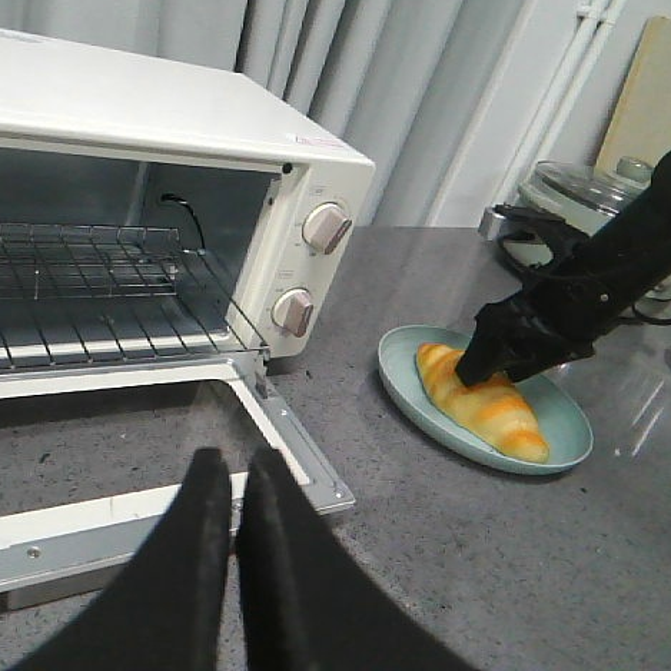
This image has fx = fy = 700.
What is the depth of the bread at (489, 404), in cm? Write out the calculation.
Actual size ≈ 13.6 cm
Edge pixels: (417, 356), (547, 443)
Size in pixels = √((547 − 417)² + (443 − 356)²) = 156 px
Depth = focal length × actual size ÷ size in pixels = 700 × 13.6 ÷ 156 = 61.0 cm
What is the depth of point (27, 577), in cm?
33.5
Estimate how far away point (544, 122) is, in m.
1.11
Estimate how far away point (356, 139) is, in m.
0.95
